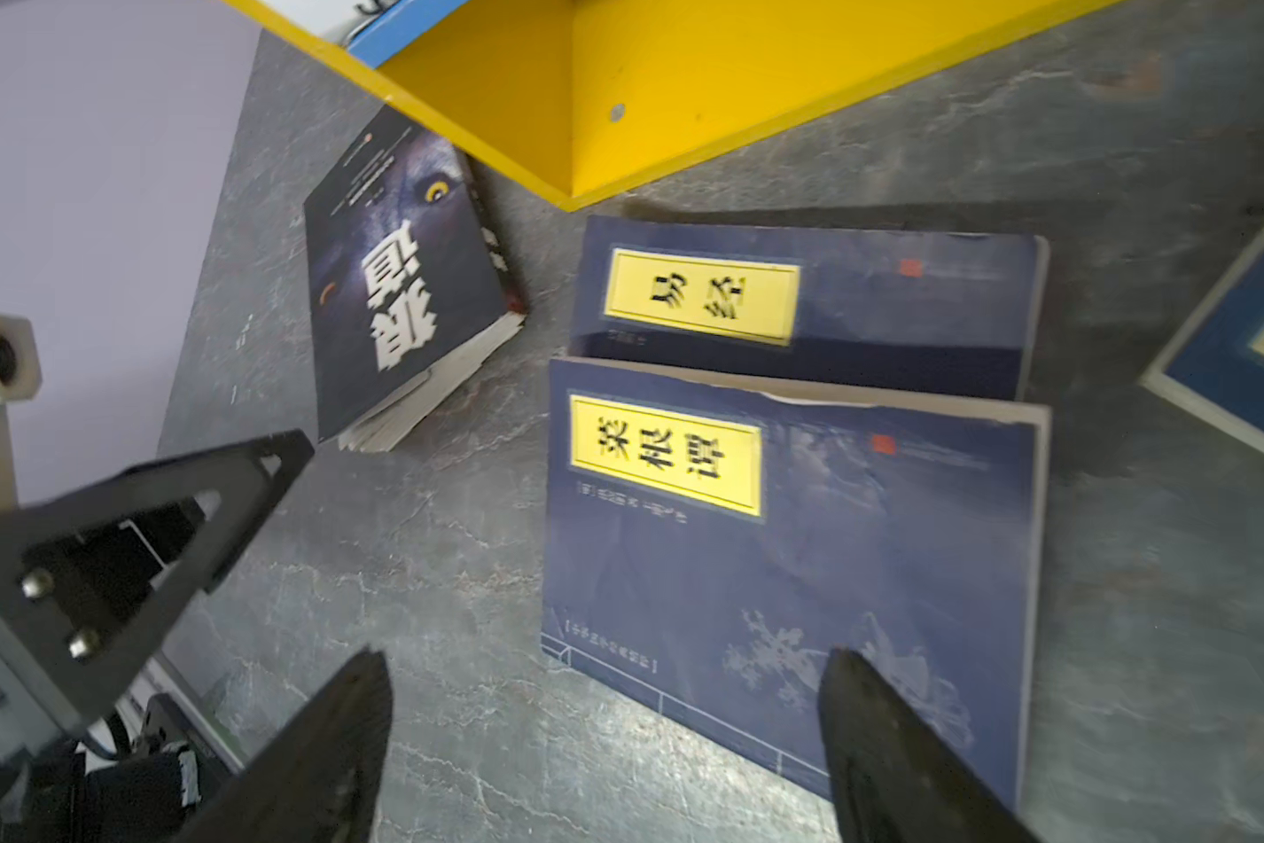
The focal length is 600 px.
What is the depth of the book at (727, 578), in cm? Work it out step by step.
Real span ≈ 18.7 cm
Opposite edges: (544, 564), (1035, 604)
Span in pixels = √((1035 − 544)² + (604 − 564)²) = 493 px
Depth = focal length × real span ÷ span in pixels = 600 × 18.7 ÷ 493 = 22.8 cm
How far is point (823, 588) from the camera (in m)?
0.198
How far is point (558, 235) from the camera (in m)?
0.343
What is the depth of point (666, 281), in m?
0.276
